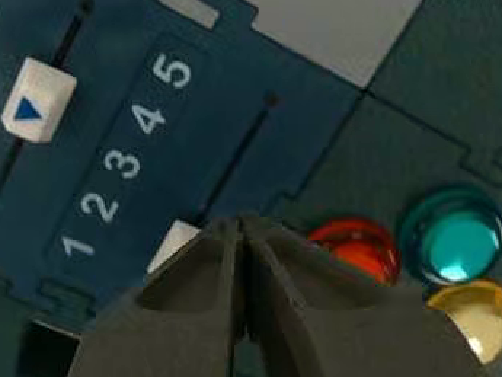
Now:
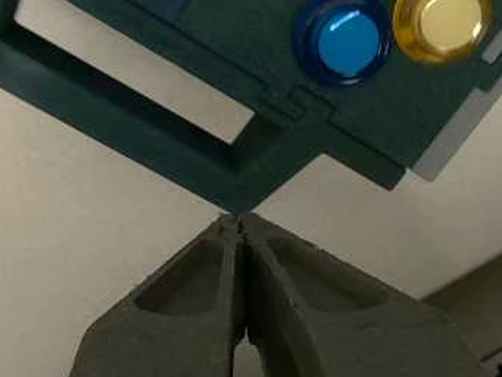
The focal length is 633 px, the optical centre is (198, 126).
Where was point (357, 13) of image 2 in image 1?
hidden
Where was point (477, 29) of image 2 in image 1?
out of view
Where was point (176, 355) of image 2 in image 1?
on the gripper
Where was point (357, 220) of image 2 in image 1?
out of view
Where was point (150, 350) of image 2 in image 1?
on the gripper
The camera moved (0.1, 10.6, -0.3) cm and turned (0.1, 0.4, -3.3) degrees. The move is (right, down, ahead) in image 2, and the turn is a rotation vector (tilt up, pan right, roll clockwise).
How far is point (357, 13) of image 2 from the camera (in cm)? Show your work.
Match in image 1: hidden, so can't triangulate
Depth by eye ≈ 19.8 cm
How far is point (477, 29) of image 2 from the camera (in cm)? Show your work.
Match in image 1: out of view, so can't triangulate
Depth by eye ≈ 20.2 cm
